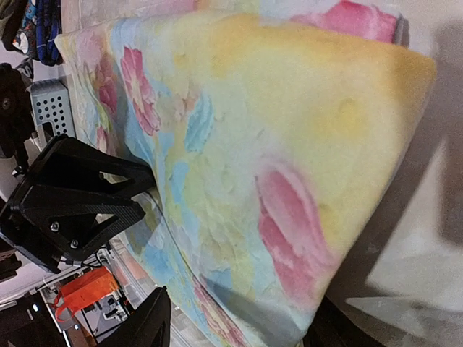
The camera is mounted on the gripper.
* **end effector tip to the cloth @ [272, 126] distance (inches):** 2.9
